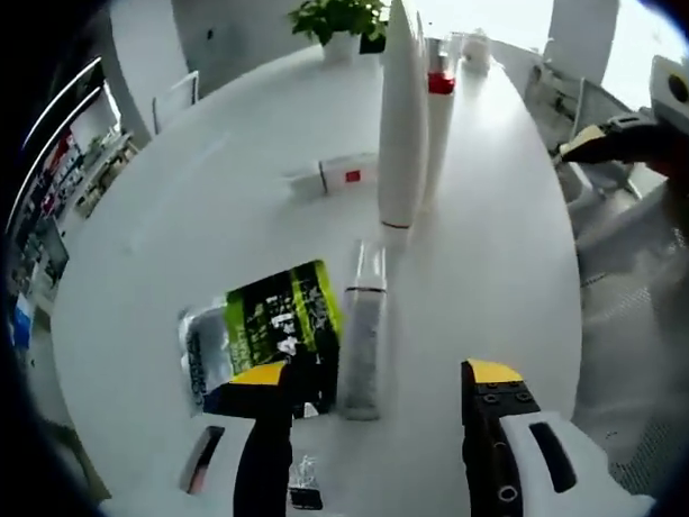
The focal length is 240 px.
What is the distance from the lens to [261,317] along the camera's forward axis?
181 mm

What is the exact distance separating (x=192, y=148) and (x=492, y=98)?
26.81 inches

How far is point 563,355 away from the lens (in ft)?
0.399

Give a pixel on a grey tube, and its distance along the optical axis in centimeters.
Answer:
(364, 341), 13.5 centimeters

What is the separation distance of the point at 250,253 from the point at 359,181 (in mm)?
131

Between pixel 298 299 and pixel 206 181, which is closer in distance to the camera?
pixel 298 299

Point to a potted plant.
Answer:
[341,15]

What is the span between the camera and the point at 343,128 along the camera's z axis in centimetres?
32.1

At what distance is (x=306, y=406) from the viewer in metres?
0.142

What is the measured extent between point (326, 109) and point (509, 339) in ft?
1.436

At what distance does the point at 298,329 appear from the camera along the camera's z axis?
0.563ft

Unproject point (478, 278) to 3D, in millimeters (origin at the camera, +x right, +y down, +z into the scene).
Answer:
(109, 16, 173)

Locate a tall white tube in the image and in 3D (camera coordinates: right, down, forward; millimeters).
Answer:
[400, 121], at (25, -64, 96)

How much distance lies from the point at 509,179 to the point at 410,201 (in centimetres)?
18.9

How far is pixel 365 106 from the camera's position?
14.27 inches

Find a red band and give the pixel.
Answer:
[441, 83]

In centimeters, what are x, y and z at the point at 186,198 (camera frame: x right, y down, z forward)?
(-24.4, -9.1, 29.5)

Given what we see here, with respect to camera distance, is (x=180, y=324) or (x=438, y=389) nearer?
(x=438, y=389)

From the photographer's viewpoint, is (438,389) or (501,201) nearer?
(438,389)

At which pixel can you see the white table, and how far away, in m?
(211, 210), 0.265 m

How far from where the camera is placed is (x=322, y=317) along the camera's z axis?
17.5cm

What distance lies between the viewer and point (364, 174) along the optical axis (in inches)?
9.18
